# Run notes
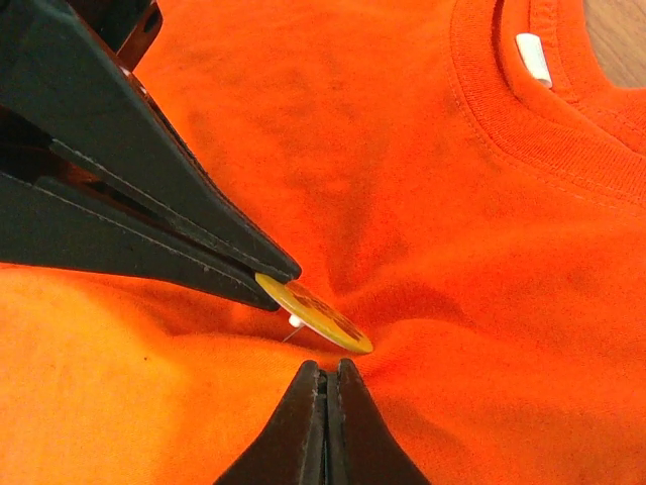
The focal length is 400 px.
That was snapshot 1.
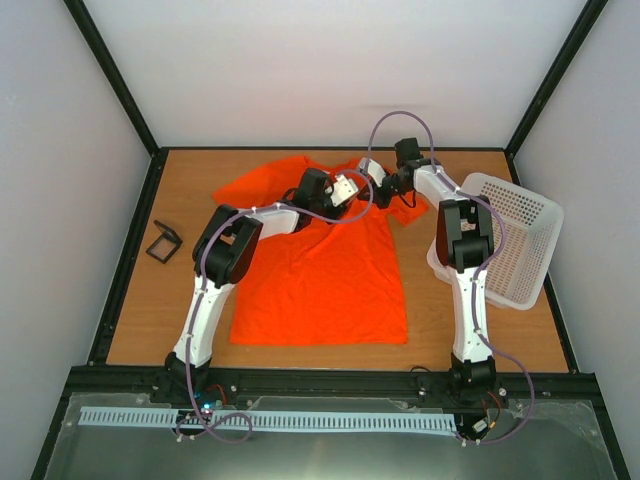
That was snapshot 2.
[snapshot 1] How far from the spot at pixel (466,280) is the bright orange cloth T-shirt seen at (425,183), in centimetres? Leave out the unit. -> 4.2
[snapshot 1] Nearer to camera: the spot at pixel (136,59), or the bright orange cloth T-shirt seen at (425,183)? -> spot at pixel (136,59)
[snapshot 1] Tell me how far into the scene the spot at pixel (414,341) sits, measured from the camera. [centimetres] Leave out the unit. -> 13.2
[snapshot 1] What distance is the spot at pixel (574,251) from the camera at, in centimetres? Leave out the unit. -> 13.7
